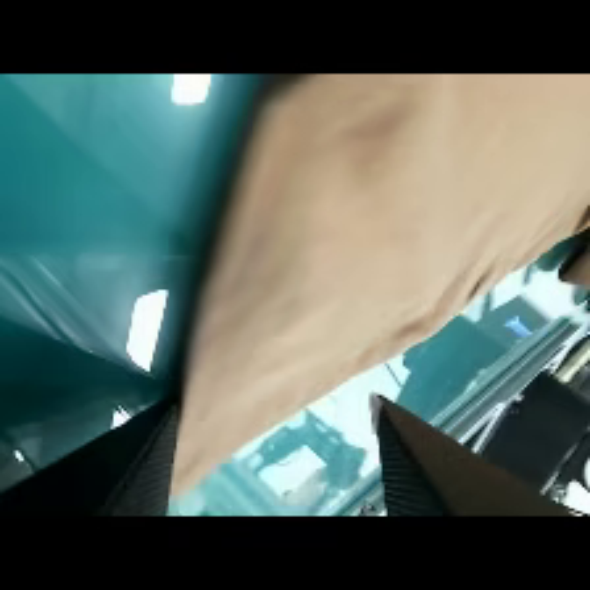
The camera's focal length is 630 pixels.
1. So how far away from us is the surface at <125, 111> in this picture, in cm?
10.2 cm.
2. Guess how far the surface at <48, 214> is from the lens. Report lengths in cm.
Approximately 10.3 cm.
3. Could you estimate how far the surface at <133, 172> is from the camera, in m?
0.110 m or so.
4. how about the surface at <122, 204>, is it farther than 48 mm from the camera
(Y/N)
Y
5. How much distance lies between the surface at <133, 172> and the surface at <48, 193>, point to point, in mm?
Around 16 mm.
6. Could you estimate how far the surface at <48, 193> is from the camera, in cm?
The camera is 10.1 cm from the surface at <48, 193>.
